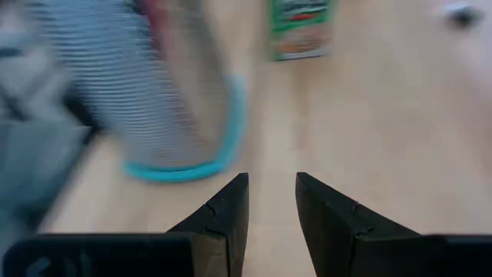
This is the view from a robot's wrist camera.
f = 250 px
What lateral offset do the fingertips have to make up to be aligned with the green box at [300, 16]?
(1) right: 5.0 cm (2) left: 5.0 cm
1

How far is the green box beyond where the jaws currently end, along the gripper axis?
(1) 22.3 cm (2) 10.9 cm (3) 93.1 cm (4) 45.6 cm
1

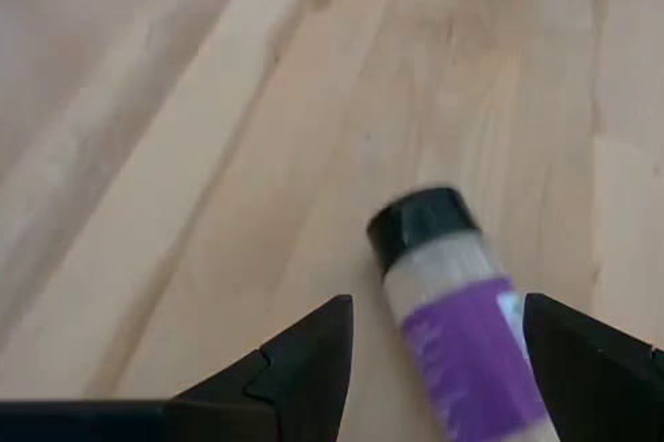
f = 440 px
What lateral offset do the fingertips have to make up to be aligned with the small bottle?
Right: 1.0 cm.

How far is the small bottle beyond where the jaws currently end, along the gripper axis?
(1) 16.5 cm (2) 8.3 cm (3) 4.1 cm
3

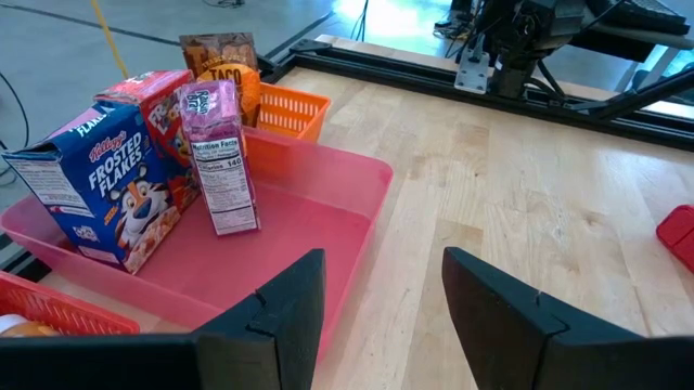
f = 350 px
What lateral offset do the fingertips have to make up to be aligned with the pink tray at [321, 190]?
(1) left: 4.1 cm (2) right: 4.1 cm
1

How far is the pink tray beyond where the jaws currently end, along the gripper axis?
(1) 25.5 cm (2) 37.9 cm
1

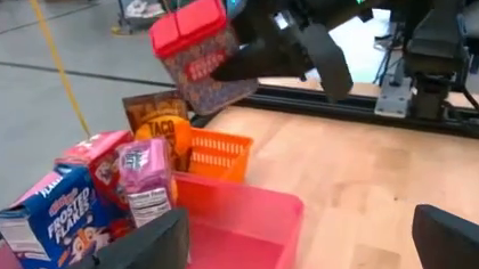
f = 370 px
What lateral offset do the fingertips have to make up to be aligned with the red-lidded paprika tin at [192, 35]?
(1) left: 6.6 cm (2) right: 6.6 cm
1

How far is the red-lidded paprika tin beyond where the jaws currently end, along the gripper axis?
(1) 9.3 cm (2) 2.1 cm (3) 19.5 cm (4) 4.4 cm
3

